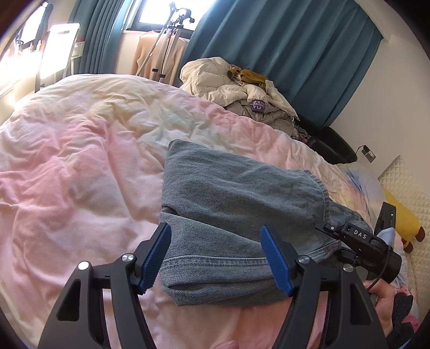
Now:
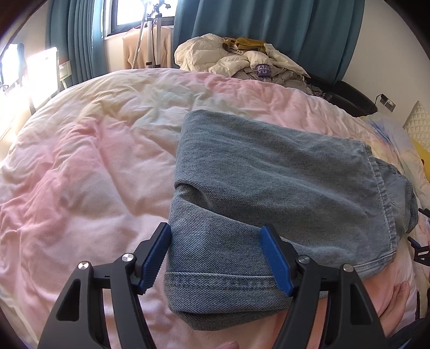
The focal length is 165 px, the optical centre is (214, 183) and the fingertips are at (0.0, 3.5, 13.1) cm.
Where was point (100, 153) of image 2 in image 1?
[108, 156]
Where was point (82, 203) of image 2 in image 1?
[91, 199]
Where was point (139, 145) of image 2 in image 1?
[144, 159]
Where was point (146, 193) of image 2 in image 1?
[148, 204]
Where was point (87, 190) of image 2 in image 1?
[97, 189]
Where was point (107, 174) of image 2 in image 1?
[114, 179]
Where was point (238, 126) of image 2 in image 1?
[224, 160]
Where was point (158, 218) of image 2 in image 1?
[156, 225]
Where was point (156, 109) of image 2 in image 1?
[161, 129]
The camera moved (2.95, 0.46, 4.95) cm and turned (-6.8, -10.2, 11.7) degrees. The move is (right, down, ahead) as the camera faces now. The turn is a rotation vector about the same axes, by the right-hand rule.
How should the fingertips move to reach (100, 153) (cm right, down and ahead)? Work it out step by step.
In image 1: (108, 156)
Lens distortion: too large to triangulate
Estimated depth ≈ 19.2 cm
Right of the camera ≈ -16.3 cm
Down from the camera ≈ -4.3 cm
Offset = (right, down, depth) - fingertips = (-16.3, -4.3, 19.2) - (0.0, 3.5, 13.1) = (-16.3, -7.8, 6.1) cm
Between the fingers? no
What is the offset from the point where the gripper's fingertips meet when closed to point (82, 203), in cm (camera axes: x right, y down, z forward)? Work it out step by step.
In image 1: (91, 199)
Lens distortion: too large to triangulate
Estimated depth ≈ 13.8 cm
Right of the camera ≈ -14.6 cm
Down from the camera ≈ 2.2 cm
Offset = (right, down, depth) - fingertips = (-14.6, 2.2, 13.8) - (0.0, 3.5, 13.1) = (-14.6, -1.3, 0.7) cm
Between the fingers? no
